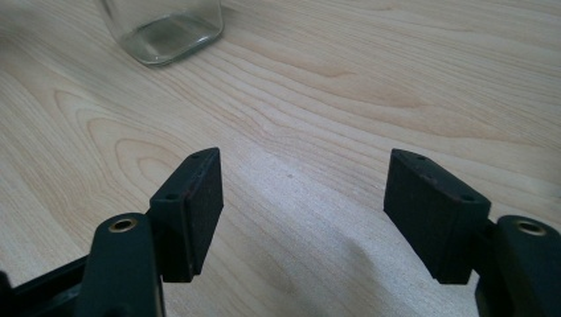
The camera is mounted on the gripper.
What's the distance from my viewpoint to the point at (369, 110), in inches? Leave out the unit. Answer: 6.6
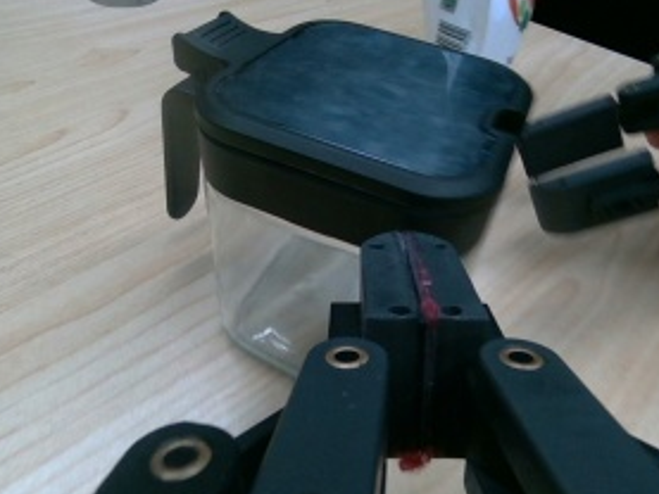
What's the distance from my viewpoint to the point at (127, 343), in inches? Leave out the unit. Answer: 6.7
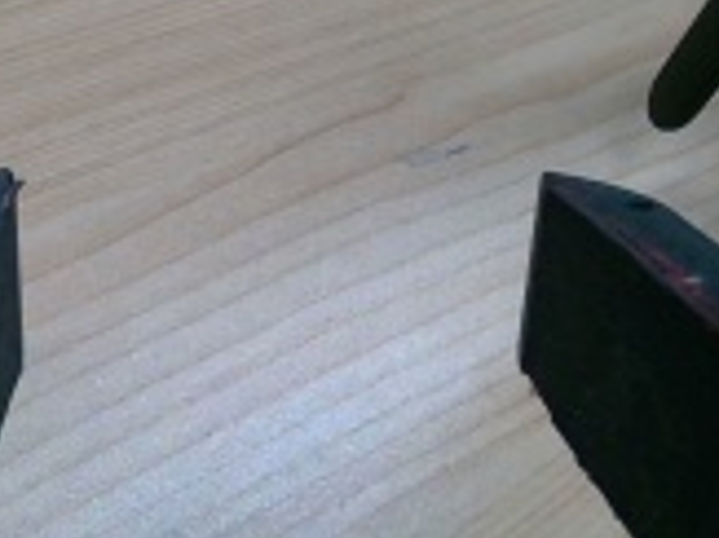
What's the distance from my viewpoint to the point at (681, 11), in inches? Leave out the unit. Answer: 11.4
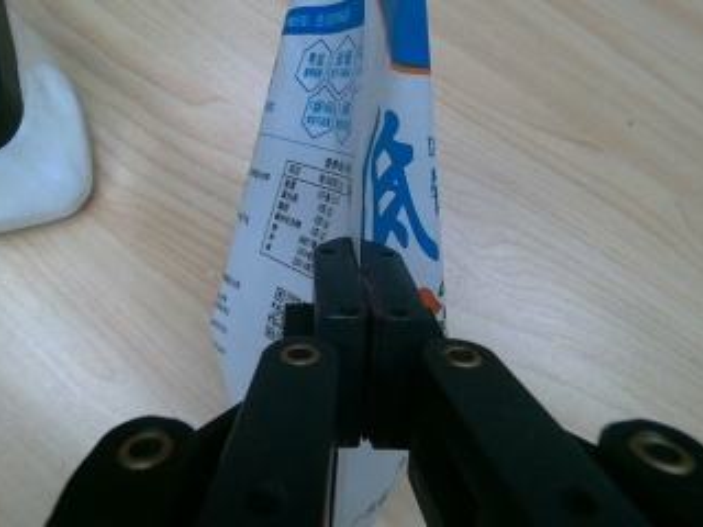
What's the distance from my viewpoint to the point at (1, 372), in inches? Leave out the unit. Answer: 7.5
